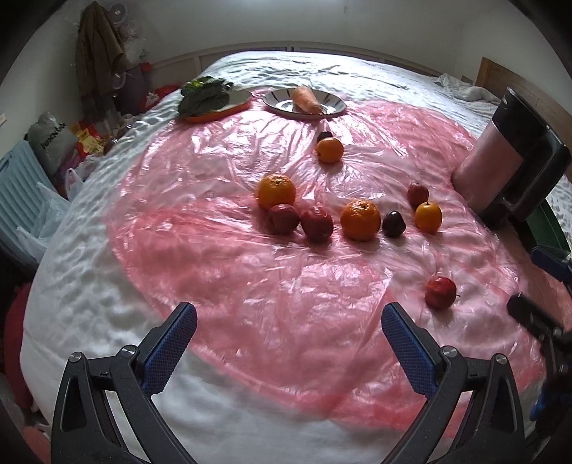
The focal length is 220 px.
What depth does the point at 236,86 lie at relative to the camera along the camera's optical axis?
49.8 cm

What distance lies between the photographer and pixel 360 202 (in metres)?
0.22

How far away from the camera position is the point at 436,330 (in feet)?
0.49

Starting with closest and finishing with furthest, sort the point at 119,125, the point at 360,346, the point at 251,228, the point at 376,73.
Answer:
the point at 360,346 < the point at 251,228 < the point at 376,73 < the point at 119,125

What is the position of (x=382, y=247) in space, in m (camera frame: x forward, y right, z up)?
(0.219, 0.101, -0.007)

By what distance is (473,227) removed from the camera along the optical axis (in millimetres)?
239

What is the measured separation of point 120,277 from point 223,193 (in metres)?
0.16

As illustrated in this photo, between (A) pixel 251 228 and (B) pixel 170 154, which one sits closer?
(A) pixel 251 228

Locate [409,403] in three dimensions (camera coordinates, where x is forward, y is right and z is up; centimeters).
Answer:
(11.3, 9.3, -12.4)

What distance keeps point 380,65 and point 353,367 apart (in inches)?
59.49

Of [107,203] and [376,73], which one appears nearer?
[107,203]

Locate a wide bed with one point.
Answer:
[89,250]

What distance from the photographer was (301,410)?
12.2 cm

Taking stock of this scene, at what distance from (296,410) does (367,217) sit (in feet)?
0.61

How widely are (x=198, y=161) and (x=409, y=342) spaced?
1.044 ft

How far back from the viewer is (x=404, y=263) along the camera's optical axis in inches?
7.84

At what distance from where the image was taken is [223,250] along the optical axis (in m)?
0.21

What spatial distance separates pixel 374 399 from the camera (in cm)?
12.1
